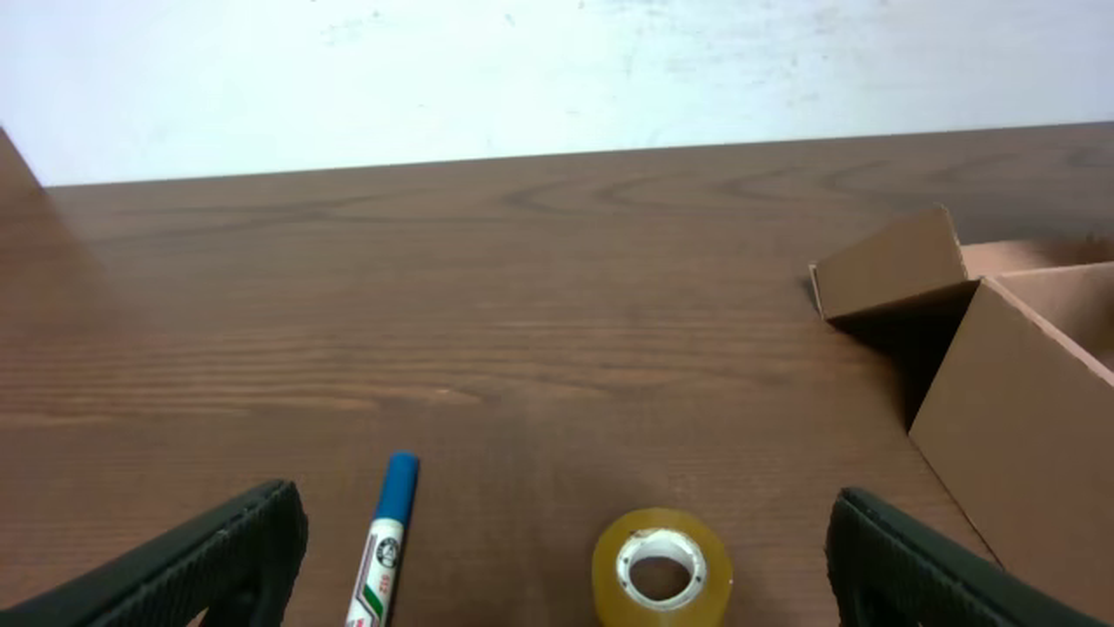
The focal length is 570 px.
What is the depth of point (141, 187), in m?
0.606
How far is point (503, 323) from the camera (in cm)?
38.7
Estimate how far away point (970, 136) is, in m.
0.579
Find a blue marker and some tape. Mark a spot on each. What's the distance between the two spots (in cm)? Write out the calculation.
Blue marker: at (380, 573), depth ≈ 23.6 cm
Tape: at (655, 532), depth ≈ 23.8 cm
Difference across the image ≈ 11.7 cm
Depth difference = 23.8 - 23.6 = 0.2 cm
Total distance = sqrt(difference across the image^2 + depth difference^2) = sqrt(11.7^2 + 0.2^2) = 11.7 cm
